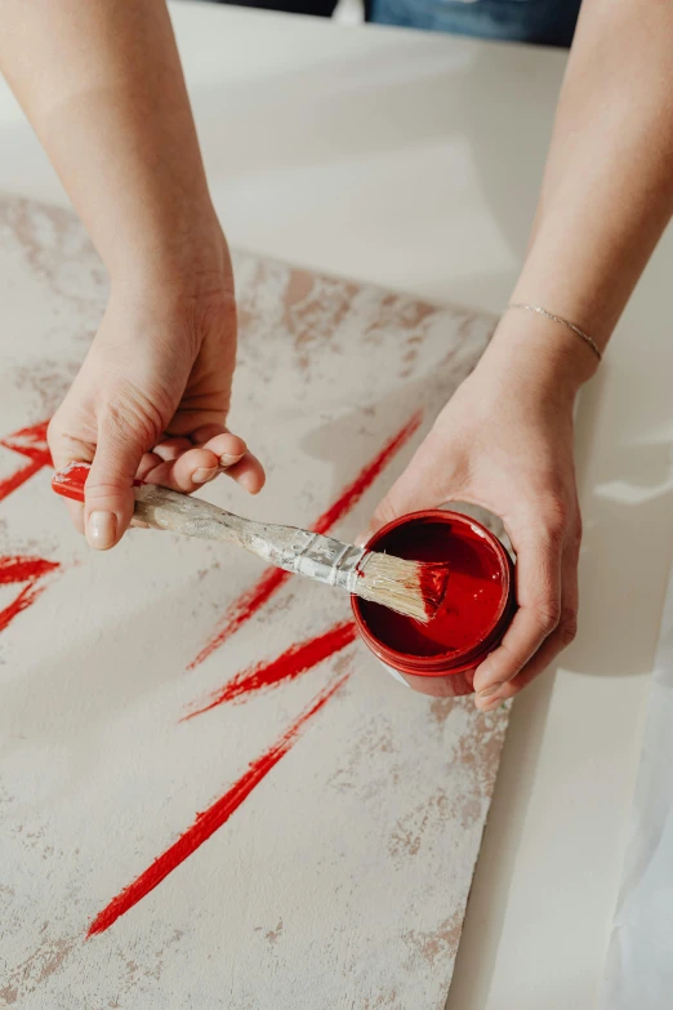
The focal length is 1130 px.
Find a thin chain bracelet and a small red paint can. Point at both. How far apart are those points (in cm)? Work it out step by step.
Thin chain bracelet: at (562, 321), depth ≈ 56.4 cm
Small red paint can: at (458, 612), depth ≈ 50.3 cm
Gap across the image ≈ 15.2 cm
Depth gap = 56.4 - 50.3 = 6.1 cm
Distance = sqrt(gap across the image^2 + depth gap^2) = sqrt(15.2^2 + 6.1^2) = 16.4 cm
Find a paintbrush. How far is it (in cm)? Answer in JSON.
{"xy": [284, 547], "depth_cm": 51.0}
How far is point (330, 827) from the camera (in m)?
0.557
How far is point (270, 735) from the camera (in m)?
0.578
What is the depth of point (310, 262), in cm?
73.9
